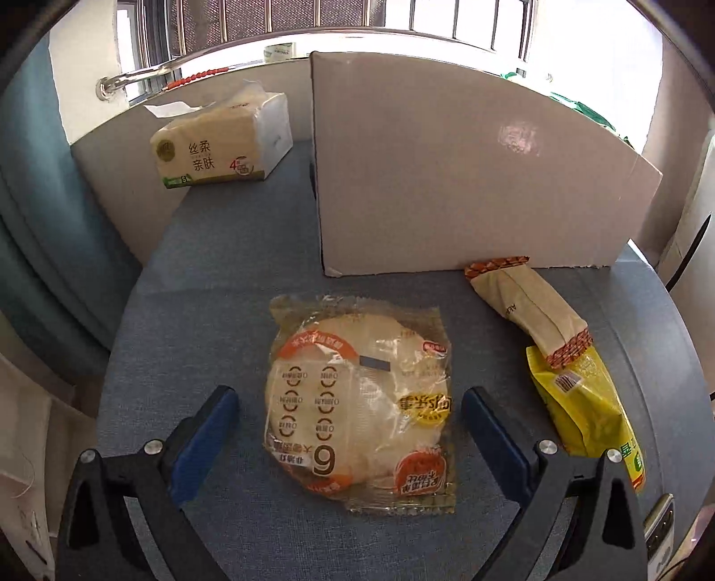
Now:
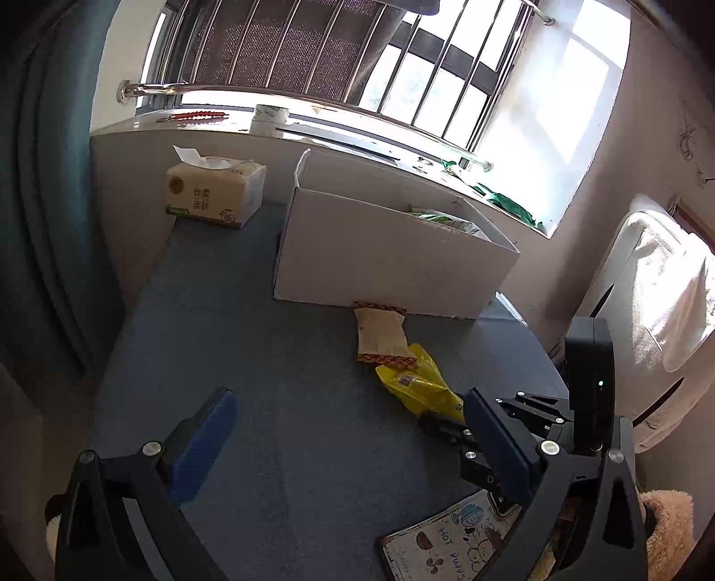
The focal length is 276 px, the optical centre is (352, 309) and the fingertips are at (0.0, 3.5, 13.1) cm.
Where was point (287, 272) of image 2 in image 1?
[335, 225]
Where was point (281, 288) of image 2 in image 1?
[332, 256]
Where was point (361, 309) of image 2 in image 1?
[487, 276]
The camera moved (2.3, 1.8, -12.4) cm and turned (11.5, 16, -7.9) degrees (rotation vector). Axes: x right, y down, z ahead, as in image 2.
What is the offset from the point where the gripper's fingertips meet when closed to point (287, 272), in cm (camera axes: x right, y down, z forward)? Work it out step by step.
In image 1: (335, 225)
Lens distortion: too large to triangulate
Depth ~ 25.5 cm
Right of the camera ~ -6.2 cm
Down from the camera ~ -3.6 cm
Offset = (right, down, depth) - fingertips = (-6.2, -3.6, 25.5) - (0.0, 3.5, 13.1) = (-6.2, -7.1, 12.4) cm
Between the fingers? no
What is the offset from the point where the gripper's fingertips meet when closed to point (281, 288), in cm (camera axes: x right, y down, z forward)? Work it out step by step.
In image 1: (332, 256)
Lens distortion: too large to triangulate
Depth ~ 26.7 cm
Right of the camera = (x - centre x) * depth / focal length = (281 - 352) * 26.7 / 276 = -6.9 cm
Down from the camera = (y - centre y) * depth / focal length = (288 - 309) * 26.7 / 276 = -2.0 cm
Offset = (right, down, depth) - fingertips = (-6.9, -2.0, 26.7) - (0.0, 3.5, 13.1) = (-6.9, -5.5, 13.6) cm
Between the fingers? no
